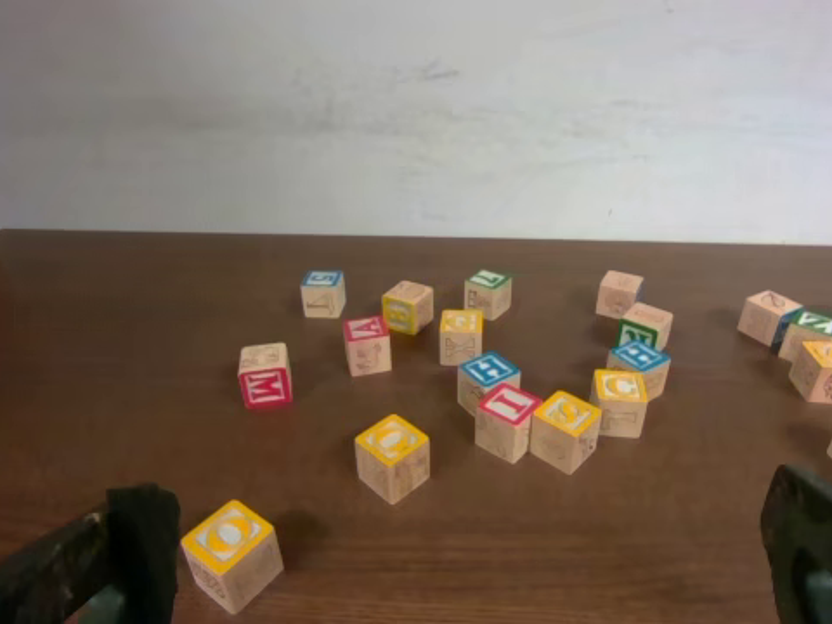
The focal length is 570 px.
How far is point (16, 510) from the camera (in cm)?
30.3
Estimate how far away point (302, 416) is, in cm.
37.1
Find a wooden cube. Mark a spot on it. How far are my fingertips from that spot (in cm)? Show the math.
Where the fingertips would meet: pixel (447, 512), depth ≈ 9.5 cm
Wooden cube: pixel (231, 546), depth ≈ 25.0 cm
Ahead = object depth − fingertip depth = 25.0 − 9.5 = 15.5 cm
Right of the fingertips ≈ -9.8 cm
Down from the fingertips ≈ 7.1 cm
Distance = √(ahead² + right² + down²) = √(15.5² + (-9.8)² + 7.1²) = 19.7 cm
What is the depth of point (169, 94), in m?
0.569
